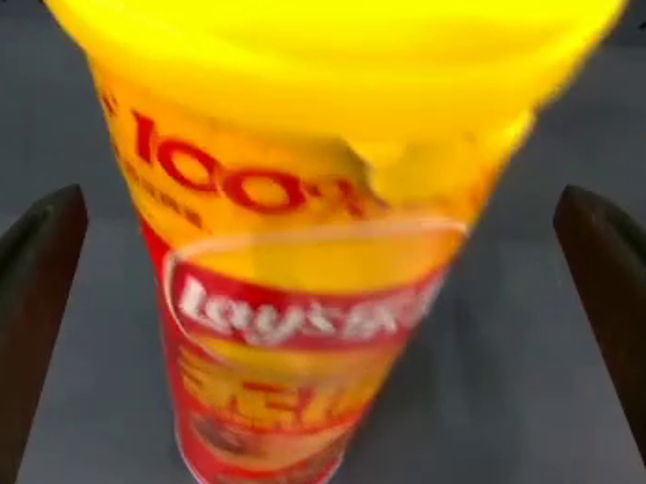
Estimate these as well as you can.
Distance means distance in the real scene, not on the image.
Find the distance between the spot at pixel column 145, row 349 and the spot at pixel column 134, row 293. 2.7 cm
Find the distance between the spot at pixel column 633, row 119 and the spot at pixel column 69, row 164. 30.9 cm
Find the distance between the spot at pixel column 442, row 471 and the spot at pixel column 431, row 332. 5.7 cm
